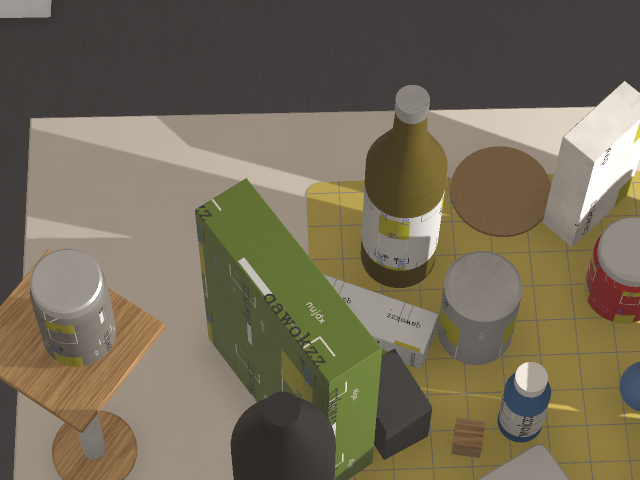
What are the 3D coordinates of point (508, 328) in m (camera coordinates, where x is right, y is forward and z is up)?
(0.180, 1.854, -0.084)

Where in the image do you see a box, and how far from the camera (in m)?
(595, 165), 1.822 m

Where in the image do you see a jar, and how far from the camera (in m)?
(72, 307), 1.523 m

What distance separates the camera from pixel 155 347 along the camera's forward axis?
6.289 feet

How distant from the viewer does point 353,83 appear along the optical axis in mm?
3140

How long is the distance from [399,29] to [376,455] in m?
1.435

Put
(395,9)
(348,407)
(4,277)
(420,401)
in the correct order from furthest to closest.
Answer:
(395,9), (4,277), (420,401), (348,407)

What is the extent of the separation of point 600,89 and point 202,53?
0.648 metres

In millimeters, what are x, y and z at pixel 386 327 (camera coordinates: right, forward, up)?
(64, 1883, -85)

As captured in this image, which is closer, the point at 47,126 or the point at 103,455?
the point at 103,455

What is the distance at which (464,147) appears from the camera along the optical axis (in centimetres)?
202.3

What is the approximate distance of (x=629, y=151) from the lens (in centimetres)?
188.3

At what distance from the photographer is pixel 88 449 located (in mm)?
1831

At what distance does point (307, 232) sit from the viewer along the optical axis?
1.976 metres

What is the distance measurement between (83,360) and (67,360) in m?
0.013

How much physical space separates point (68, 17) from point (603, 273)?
5.070 ft

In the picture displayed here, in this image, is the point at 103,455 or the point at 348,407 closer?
the point at 348,407

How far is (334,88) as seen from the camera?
3.136 metres

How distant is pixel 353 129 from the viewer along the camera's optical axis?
2032 mm
